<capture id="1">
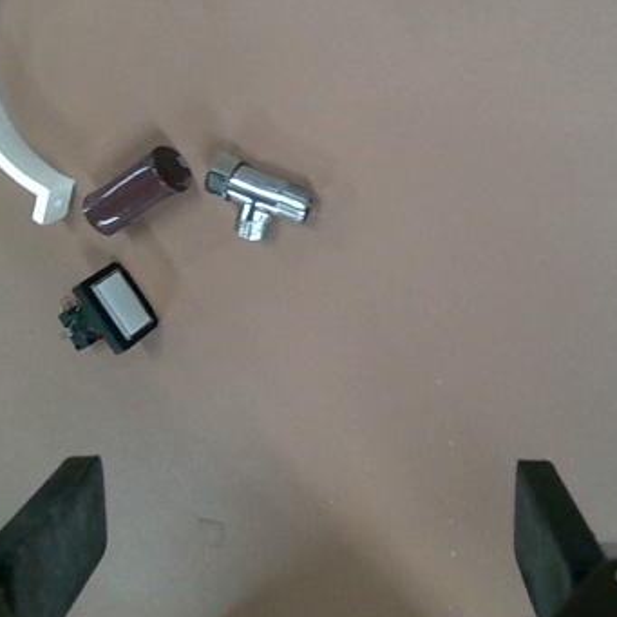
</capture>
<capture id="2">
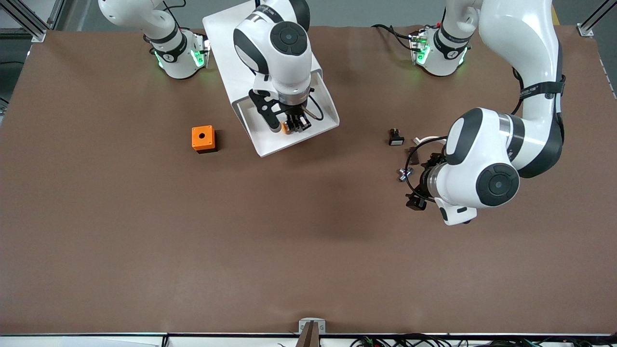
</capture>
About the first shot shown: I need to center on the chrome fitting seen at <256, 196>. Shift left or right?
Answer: left
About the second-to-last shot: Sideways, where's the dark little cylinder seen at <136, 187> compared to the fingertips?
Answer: left by 0.113 metres
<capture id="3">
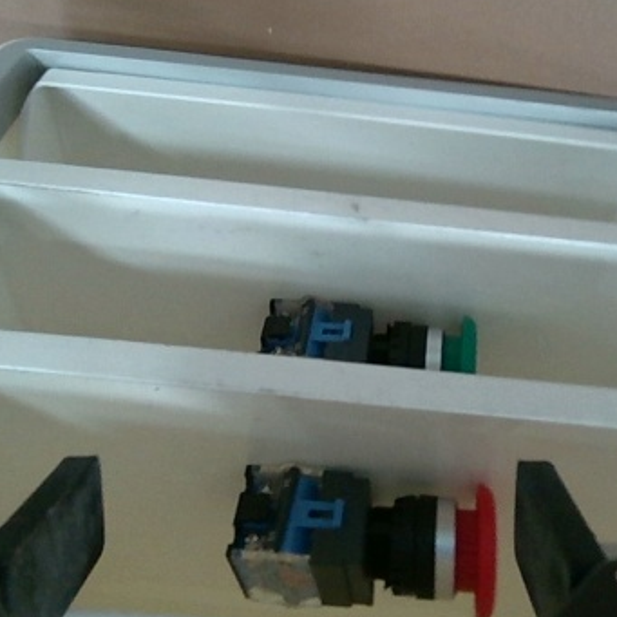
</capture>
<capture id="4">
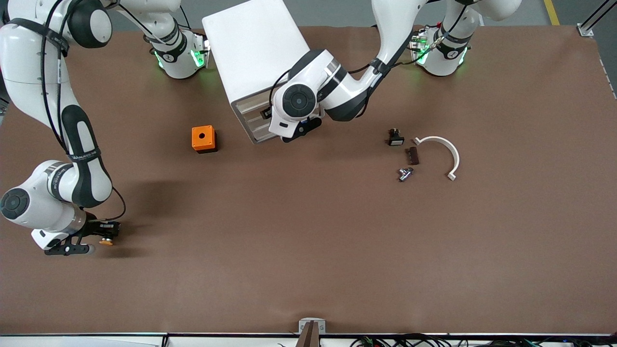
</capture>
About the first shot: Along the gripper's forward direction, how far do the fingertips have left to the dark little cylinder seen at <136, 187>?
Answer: 0.239 metres
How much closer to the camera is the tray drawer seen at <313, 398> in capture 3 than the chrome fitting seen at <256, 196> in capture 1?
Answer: 0.200 metres
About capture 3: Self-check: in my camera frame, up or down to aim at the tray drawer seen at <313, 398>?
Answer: up
